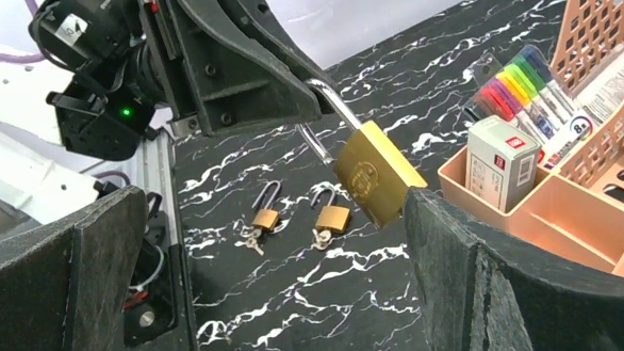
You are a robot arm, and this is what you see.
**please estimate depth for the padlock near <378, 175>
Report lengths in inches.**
around 8.3 inches

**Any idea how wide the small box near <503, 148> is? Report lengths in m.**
around 0.067 metres

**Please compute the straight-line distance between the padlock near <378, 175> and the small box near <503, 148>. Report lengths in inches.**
around 9.3 inches

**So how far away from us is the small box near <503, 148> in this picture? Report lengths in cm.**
around 39.8 centimetres

